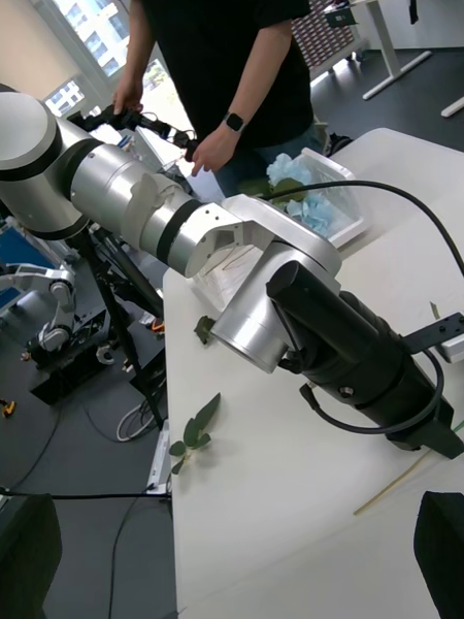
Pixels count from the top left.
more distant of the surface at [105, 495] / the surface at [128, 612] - the surface at [105, 495]
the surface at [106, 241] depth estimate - 1.18 metres
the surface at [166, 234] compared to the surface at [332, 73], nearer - the surface at [166, 234]
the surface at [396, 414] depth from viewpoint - 0.37 metres
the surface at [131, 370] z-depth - 2.34 metres
